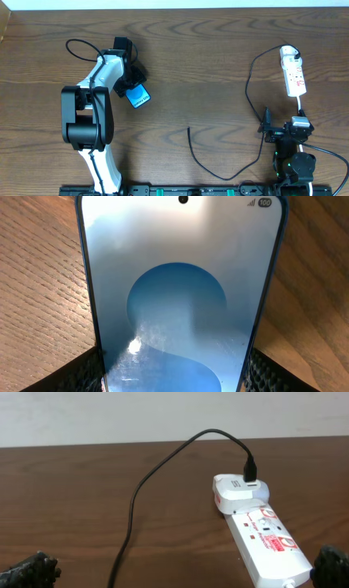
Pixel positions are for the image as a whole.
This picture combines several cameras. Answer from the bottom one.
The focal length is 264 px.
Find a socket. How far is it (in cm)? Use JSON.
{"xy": [267, 543], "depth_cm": 30.3}
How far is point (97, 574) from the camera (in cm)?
29.7
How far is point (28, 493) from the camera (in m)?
0.440
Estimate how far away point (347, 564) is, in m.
0.075
